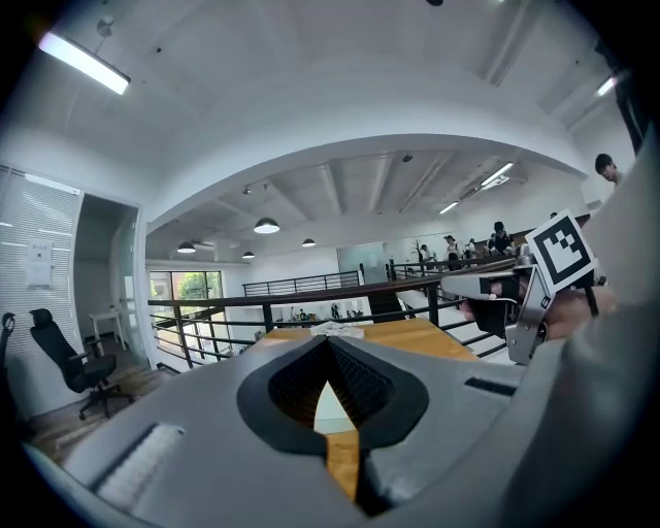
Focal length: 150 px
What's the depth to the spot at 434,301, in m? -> It's about 1.02m away.
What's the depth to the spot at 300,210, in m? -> It's about 6.30m away.
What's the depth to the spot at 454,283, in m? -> It's about 0.16m away.
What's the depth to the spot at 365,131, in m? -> It's about 1.08m away.
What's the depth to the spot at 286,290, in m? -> It's about 8.55m away.
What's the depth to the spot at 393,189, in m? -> It's about 5.26m away.
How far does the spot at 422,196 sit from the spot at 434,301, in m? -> approx 6.30m
